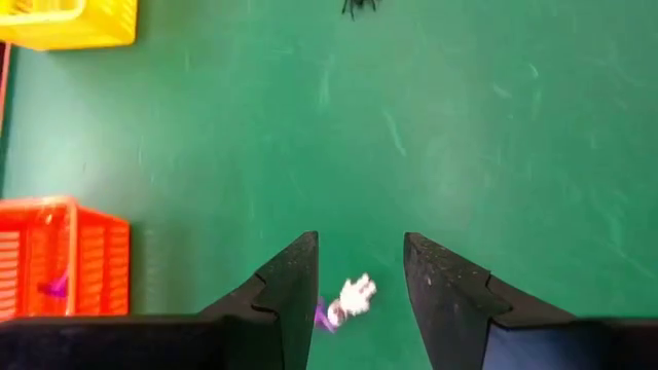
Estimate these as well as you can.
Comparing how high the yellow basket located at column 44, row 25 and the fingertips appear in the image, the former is higher.
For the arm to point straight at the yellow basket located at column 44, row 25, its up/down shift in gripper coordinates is 0.082 m up.
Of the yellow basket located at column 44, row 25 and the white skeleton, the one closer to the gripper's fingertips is the white skeleton.
